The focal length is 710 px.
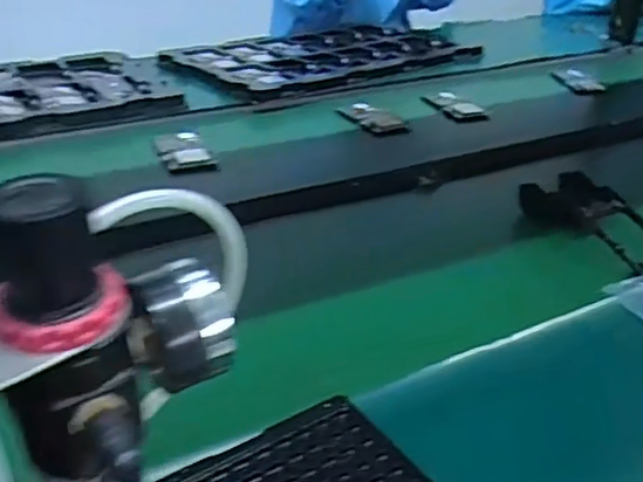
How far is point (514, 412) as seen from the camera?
1.838 ft

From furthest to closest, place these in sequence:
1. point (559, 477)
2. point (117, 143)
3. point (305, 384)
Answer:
point (117, 143), point (305, 384), point (559, 477)

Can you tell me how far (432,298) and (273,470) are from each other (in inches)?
15.59

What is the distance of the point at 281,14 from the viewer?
1.731m

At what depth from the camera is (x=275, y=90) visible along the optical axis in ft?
3.655

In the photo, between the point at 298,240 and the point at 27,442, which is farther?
the point at 298,240

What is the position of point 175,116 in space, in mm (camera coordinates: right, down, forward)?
(-213, -181, 1026)

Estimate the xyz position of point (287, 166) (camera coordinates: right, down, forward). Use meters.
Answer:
(-0.048, -0.104, 0.994)

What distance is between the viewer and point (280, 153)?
3.237 feet

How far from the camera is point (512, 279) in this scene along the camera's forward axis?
0.770 metres

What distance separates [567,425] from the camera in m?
0.556

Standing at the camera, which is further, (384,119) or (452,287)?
(384,119)

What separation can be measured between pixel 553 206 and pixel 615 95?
1422mm

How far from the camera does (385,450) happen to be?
441 mm

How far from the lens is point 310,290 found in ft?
2.503

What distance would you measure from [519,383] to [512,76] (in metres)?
0.853

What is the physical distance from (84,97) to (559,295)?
2.435ft

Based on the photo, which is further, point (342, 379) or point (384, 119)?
point (384, 119)

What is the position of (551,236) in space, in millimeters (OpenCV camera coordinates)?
(252, -5, 782)

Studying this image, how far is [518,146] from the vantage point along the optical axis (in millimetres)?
1261

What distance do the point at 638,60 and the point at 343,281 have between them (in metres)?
1.308

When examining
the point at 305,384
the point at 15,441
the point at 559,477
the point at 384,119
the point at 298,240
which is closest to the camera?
the point at 15,441

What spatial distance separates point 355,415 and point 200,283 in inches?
10.37
